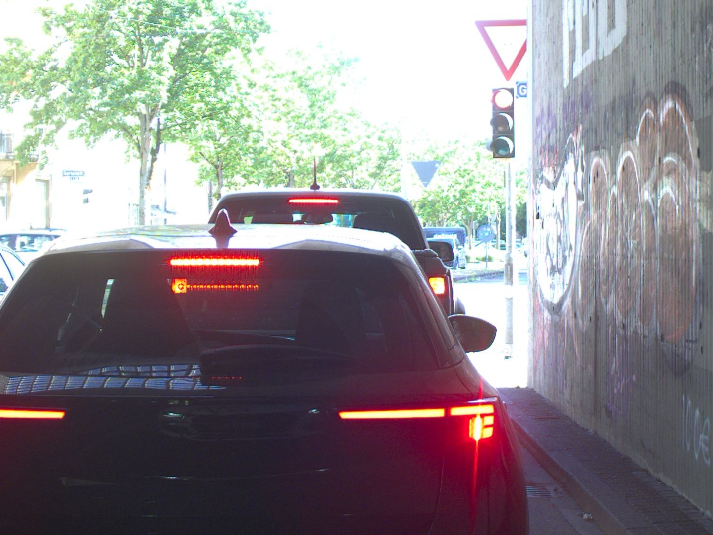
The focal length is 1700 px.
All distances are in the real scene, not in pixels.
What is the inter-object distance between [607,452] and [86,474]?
287 inches

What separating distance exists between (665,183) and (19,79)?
4834 centimetres

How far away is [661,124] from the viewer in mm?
9933

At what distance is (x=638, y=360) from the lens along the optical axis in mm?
10857

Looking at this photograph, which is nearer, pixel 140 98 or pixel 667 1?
pixel 667 1

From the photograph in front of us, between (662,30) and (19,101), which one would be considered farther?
(19,101)

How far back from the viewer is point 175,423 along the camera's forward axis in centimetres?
427

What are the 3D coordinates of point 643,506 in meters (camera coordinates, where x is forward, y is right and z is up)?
(9.08, 1.53, -1.27)

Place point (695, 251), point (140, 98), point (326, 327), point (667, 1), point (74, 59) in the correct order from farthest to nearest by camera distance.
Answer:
1. point (74, 59)
2. point (140, 98)
3. point (667, 1)
4. point (695, 251)
5. point (326, 327)

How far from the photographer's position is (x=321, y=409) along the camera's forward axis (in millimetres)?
4340

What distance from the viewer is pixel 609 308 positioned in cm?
1194

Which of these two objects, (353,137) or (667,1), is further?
(353,137)

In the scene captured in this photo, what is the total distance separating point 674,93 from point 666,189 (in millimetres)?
643

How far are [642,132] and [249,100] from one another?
49.2m

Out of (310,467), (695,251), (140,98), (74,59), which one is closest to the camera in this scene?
(310,467)

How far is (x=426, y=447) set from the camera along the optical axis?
14.3 feet

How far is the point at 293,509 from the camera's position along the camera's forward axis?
427 cm

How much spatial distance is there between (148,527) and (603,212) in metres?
8.40

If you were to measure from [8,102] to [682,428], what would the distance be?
55066 millimetres

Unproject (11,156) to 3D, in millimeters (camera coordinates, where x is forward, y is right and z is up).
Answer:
(61897, -12542, 4019)

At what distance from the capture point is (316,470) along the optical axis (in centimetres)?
422

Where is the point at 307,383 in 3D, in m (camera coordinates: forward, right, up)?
(4.45, -0.13, -0.30)

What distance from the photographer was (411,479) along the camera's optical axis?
4385 millimetres
